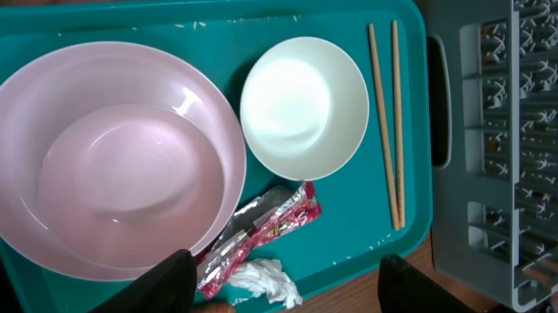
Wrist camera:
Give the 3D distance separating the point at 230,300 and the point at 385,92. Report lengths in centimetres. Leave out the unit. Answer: 28
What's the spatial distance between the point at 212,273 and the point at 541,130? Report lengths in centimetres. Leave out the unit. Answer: 49
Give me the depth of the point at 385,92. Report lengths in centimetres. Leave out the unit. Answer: 34
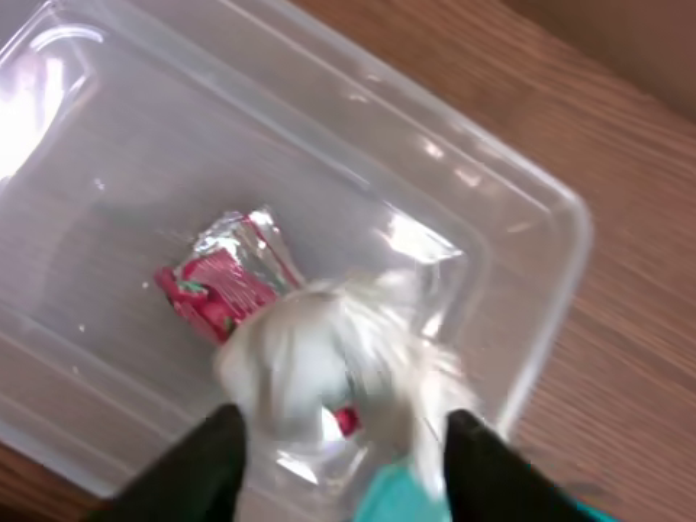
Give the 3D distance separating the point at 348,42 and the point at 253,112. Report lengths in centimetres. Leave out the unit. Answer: 8
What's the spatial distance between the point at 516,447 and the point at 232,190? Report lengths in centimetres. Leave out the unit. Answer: 23
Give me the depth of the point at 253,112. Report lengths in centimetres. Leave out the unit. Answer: 29
